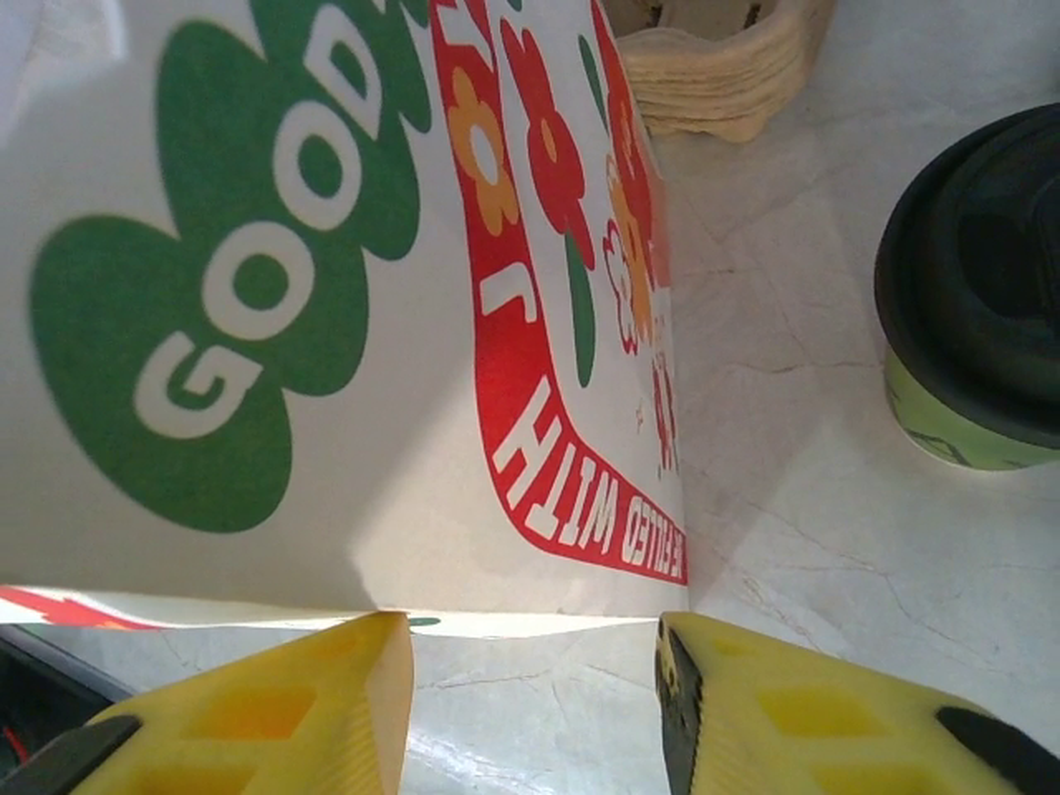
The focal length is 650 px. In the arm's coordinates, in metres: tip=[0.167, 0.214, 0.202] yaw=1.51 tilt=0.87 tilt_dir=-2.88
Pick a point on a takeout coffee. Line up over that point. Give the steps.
Takeout coffee: at (978, 298)
Where the gripper would land: (702, 638)
Gap right in the picture ≈ 0.085 m
Gap up in the picture ≈ 0.072 m
Picture right, in the arm's axes = (cos(yaw), sin(yaw)) = (cos(1.51), sin(1.51)) = (0.061, 0.998)
Picture up, in the arm's axes = (-sin(yaw), cos(yaw)) = (-0.998, 0.061)
Move = gap right * picture right + gap up * picture up = 0.085 * (0.061, 0.998) + 0.072 * (-0.998, 0.061) = (-0.067, 0.089) m
Target = tip + move = (0.167, 0.214) + (-0.067, 0.089) = (0.100, 0.303) m
Distance to move = sqrt((-0.067)^2 + 0.089^2) = 0.111 m
Already lined up (within 0.02 m)? 0.111 >= 0.02, so no
